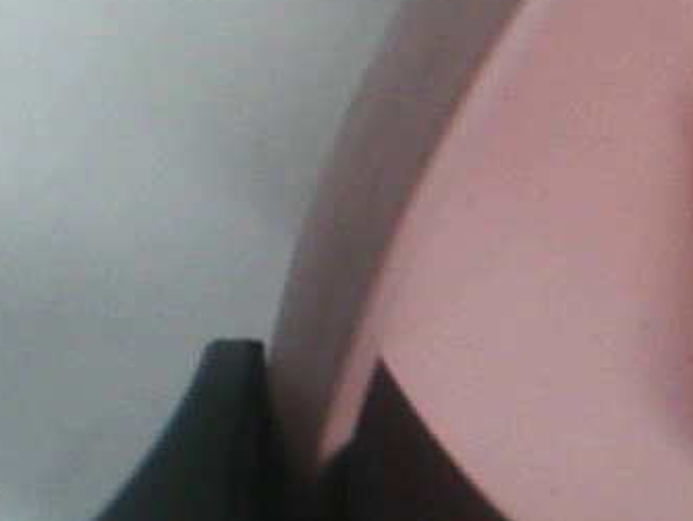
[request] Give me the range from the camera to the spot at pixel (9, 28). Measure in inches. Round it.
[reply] Approx. 8 in.
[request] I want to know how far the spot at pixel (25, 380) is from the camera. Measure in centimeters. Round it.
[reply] Approx. 24 cm.
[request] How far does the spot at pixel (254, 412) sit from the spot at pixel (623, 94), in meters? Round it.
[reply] Approx. 0.05 m.
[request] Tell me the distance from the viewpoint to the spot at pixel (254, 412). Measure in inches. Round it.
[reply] Approx. 4 in.
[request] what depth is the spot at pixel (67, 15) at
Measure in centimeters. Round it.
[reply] Approx. 21 cm.
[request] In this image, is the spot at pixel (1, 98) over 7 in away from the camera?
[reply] Yes.
